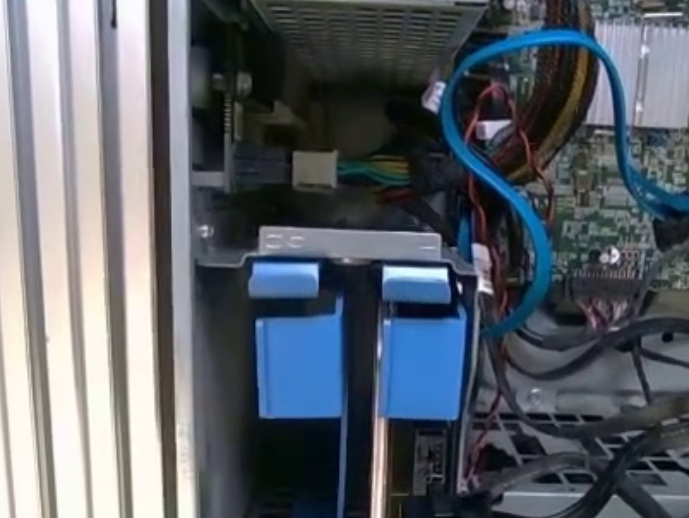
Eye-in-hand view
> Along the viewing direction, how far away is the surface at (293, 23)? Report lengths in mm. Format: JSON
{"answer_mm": 174}
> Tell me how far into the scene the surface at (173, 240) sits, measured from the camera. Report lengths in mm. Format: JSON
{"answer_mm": 153}
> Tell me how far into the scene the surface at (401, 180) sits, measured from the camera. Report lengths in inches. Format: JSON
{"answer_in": 9.5}
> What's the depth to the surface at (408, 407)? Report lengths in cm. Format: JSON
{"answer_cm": 16.9}
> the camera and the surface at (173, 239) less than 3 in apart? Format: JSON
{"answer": false}
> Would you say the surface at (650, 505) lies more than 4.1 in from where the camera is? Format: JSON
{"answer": true}
